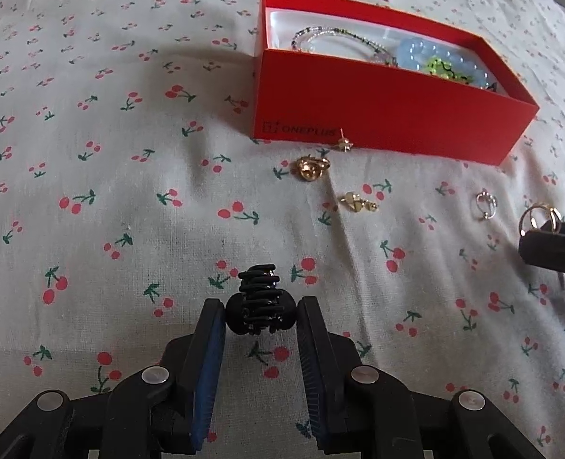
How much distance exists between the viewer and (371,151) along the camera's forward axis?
0.195 m

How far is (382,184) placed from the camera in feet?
0.616

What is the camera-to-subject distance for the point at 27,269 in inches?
5.07

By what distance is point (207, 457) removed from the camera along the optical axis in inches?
4.01

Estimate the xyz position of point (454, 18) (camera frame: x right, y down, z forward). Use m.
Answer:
(0.230, -0.272, 0.354)

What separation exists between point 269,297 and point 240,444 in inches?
2.18

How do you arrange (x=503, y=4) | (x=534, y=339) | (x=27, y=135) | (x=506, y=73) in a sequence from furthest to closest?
(x=503, y=4)
(x=506, y=73)
(x=27, y=135)
(x=534, y=339)

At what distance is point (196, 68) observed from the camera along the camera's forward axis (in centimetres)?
21.4

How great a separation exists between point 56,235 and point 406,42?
246 millimetres

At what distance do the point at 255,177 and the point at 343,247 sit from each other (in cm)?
5.6

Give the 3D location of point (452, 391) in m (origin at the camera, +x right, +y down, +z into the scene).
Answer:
(0.071, 0.068, 0.122)

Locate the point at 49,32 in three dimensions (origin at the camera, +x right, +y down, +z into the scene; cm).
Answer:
(-21.9, -18.4, 23.5)

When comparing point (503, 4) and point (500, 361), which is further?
point (503, 4)

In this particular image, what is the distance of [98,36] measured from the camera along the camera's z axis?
0.231 meters

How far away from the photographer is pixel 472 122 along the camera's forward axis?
18.3cm

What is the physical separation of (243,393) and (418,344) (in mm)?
75

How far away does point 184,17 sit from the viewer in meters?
0.253

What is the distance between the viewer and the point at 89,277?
13.3 centimetres

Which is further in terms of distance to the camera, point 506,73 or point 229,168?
point 506,73

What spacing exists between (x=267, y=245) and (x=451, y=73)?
174 mm

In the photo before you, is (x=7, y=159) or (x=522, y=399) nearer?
(x=522, y=399)

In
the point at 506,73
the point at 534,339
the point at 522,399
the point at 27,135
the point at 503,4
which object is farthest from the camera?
the point at 503,4

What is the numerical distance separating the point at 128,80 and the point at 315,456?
0.231 metres
